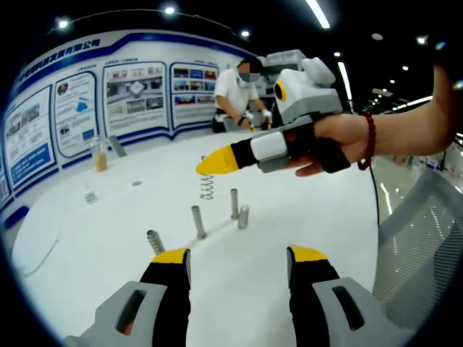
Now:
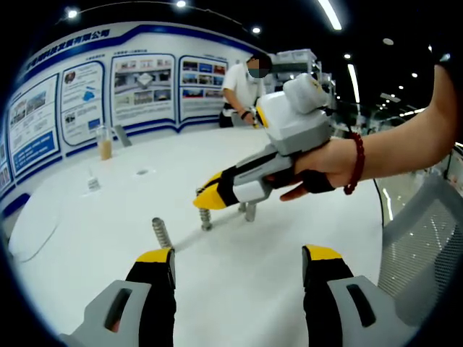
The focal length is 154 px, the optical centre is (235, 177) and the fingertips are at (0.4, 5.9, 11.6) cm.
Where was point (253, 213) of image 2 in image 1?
[245, 220]
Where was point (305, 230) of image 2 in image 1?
[299, 233]
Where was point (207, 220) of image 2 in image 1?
[202, 229]
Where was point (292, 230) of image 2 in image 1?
[286, 234]
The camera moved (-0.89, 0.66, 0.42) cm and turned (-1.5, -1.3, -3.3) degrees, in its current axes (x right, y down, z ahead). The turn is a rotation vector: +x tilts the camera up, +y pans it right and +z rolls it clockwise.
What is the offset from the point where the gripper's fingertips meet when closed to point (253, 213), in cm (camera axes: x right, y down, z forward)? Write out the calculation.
Match in image 1: (245, 220)
Lens distortion: small
Without the rotation = (245, 220) rotated by (1.5, 1.3, 3.3) degrees = (246, 216)
Shift in x = 246 - 253 = -7 px, too small to triangulate
Depth by eye ≈ 24.7 cm
Right of the camera ≈ 3.0 cm
Down from the camera ≈ 6.0 cm
From the fingertips = (right, down, depth) - fingertips = (3.0, 6.0, 24.7) - (0.4, 5.9, 11.6) = (2.6, 0.1, 13.1) cm
Would the fingertips close on that exact spot? no
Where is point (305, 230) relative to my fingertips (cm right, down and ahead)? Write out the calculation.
Match in image 1: (299, 233)
Lens distortion: too large to triangulate
Depth by eye ≈ 21.7 cm
Right of the camera ≈ 11.3 cm
Down from the camera ≈ 8.6 cm
From the fingertips = (right, down, depth) - fingertips = (11.3, 8.6, 21.7) - (0.4, 5.9, 11.6) = (10.9, 2.7, 10.1) cm
Would the fingertips close on that exact spot? no
